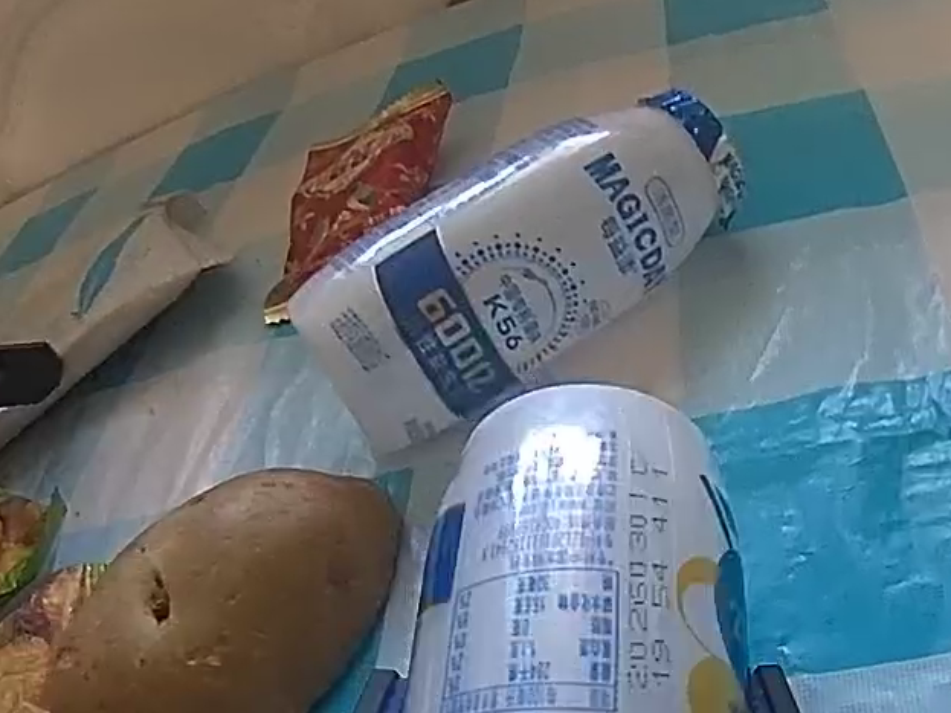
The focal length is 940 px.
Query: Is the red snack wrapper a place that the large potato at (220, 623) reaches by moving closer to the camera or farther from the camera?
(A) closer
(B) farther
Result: B
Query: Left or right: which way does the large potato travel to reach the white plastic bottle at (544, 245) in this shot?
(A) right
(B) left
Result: A
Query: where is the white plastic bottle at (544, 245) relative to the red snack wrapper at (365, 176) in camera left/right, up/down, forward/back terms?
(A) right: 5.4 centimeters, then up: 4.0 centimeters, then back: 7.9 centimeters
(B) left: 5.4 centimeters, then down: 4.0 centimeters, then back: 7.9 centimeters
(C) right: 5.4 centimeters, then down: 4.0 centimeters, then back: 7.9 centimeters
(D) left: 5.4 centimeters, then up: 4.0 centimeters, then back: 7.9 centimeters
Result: C
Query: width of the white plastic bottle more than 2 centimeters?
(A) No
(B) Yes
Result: B
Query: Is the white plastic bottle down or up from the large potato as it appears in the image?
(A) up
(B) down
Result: A
